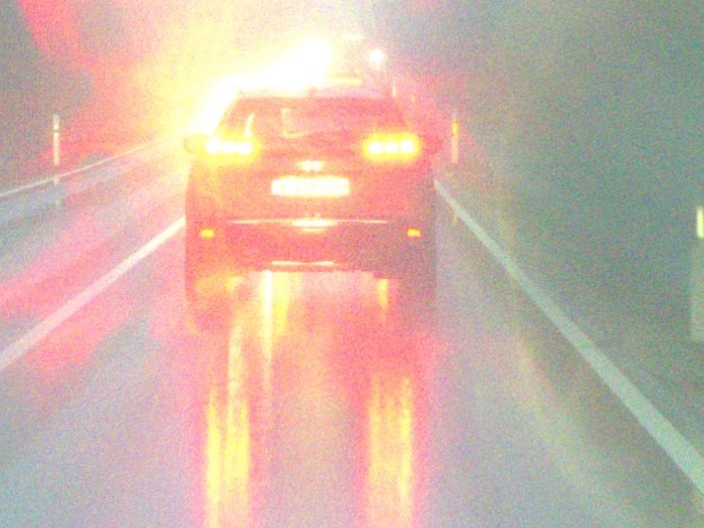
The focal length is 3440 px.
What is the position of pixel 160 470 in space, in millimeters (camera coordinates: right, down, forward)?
(-1266, 1351, 22752)

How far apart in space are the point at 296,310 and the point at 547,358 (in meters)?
1.69

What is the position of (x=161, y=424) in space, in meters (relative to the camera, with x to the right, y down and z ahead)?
(-1.26, 1.05, 22.78)

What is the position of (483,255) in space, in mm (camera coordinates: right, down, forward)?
(870, -53, 22816)

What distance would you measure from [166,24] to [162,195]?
1140mm

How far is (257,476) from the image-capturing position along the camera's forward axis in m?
22.8

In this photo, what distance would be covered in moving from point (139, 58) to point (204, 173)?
87cm

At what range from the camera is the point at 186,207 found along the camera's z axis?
22.8 meters

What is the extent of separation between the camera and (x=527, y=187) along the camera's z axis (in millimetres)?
22773

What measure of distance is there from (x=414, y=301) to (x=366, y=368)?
55cm

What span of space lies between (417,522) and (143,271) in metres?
2.45

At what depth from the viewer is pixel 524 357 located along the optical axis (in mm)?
22737

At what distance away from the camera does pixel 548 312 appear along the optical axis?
22.8 meters

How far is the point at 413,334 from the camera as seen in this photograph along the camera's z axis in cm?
2281

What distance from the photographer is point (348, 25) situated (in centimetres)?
2273

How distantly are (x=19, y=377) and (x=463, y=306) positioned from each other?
5.15m

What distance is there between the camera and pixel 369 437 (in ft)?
74.8

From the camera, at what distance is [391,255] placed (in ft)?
74.6
